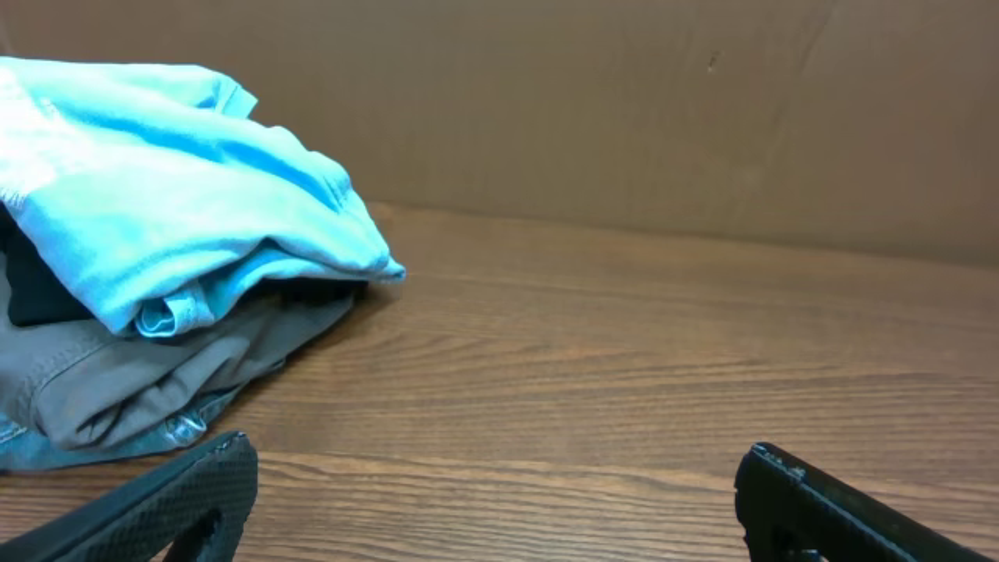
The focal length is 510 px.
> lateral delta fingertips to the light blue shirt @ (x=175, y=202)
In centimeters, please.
left by 16.5
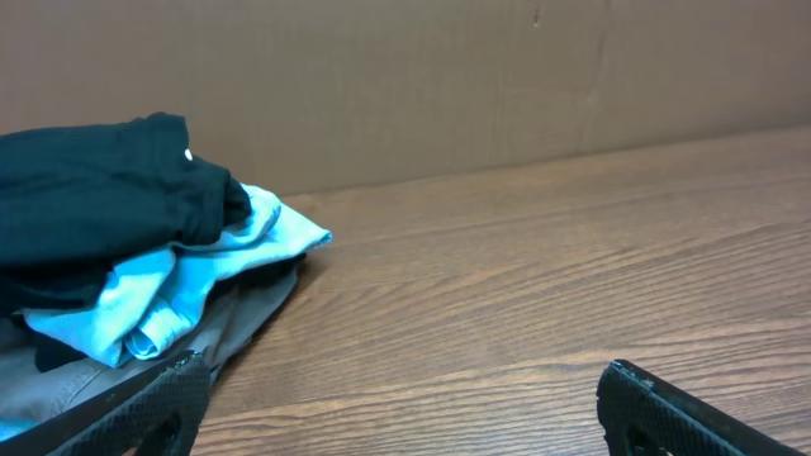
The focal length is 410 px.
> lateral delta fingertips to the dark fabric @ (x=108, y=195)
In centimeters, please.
left by 20.1
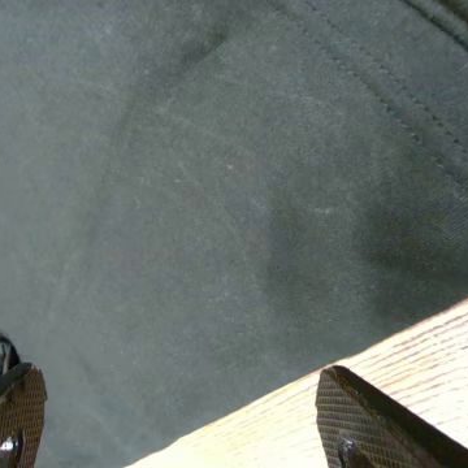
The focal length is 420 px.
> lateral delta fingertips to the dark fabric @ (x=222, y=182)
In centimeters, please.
right by 1.6
